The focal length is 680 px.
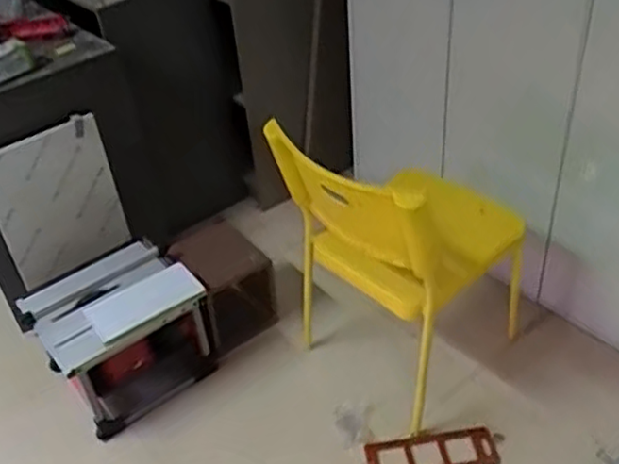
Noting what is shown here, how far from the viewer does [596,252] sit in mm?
1980

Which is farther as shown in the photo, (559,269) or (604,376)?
(559,269)

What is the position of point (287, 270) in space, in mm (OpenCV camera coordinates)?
(-80, 137, 2441)

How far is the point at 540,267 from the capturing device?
2.08m

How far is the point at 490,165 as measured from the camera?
2104 mm

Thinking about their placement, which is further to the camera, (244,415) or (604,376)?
(244,415)

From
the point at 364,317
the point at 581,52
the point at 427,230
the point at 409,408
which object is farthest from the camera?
the point at 364,317

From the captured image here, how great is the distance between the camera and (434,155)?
2241mm

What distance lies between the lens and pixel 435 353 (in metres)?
1.92

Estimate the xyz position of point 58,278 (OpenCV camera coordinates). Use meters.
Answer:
(-0.701, 0.130, 1.876)

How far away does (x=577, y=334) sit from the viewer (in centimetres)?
178.9

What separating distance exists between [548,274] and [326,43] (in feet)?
3.67

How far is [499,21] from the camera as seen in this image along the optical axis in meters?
1.81

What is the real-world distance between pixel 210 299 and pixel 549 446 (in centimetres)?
92.8

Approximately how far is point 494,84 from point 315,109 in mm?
811

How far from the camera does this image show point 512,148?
1.96 meters

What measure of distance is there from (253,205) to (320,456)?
108.9cm

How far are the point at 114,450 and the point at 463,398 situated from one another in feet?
3.19

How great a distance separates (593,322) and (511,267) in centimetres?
37.9

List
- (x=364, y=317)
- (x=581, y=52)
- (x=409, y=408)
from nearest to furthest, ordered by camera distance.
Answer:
1. (x=581, y=52)
2. (x=409, y=408)
3. (x=364, y=317)

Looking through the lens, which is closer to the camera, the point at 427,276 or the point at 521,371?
the point at 427,276

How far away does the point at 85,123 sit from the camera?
196.5 cm

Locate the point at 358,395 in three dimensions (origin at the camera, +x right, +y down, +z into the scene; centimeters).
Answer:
(13.3, 45.1, 188.8)
